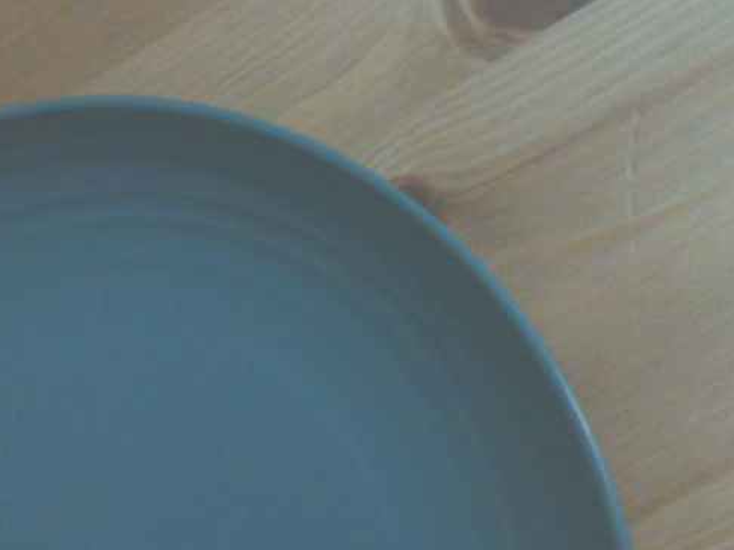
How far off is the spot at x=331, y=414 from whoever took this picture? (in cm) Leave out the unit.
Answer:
18.4
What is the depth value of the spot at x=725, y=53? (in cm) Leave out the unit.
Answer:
18.1
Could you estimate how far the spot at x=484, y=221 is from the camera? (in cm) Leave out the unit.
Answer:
18.2
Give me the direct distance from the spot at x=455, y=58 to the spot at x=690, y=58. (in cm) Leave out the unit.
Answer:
4.5
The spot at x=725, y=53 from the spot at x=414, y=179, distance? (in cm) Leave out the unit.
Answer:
6.4
